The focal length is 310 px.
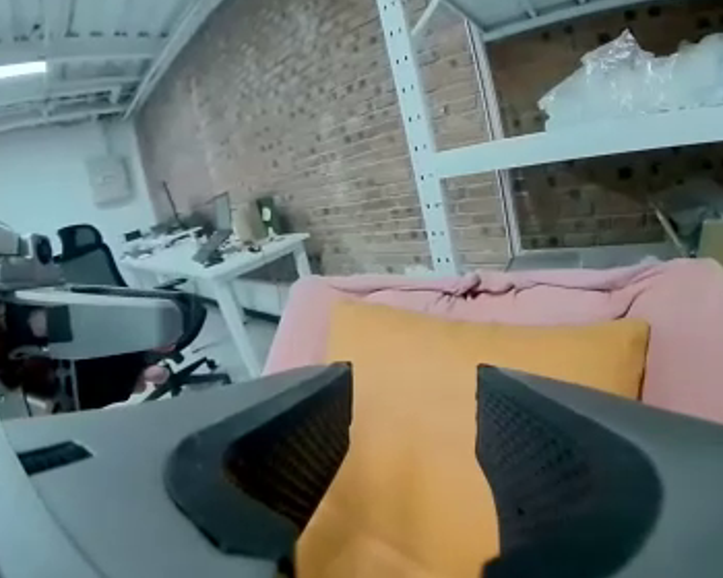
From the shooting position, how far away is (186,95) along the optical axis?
226.3 cm

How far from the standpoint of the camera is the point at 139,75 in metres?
2.717

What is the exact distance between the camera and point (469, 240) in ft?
4.224

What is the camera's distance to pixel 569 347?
27.8cm

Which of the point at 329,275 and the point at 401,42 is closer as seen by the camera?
the point at 401,42

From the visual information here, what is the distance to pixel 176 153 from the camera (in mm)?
2737

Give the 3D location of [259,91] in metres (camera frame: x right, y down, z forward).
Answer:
(-0.689, -1.198, 1.688)

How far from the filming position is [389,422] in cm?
33.3

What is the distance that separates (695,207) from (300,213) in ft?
6.148

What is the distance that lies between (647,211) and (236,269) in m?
1.724

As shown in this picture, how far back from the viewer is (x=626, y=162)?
0.762m

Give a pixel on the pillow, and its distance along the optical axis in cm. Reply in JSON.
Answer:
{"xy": [461, 378], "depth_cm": 31.3}

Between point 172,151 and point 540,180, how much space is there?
3.324m

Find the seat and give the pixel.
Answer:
(703, 341)

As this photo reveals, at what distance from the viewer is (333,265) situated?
1920mm

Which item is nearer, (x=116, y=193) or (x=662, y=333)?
(x=662, y=333)

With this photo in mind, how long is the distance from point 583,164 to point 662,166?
0.278m

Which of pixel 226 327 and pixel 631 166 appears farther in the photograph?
pixel 226 327

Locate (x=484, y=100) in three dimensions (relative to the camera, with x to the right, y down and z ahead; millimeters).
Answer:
(437, -669, 922)
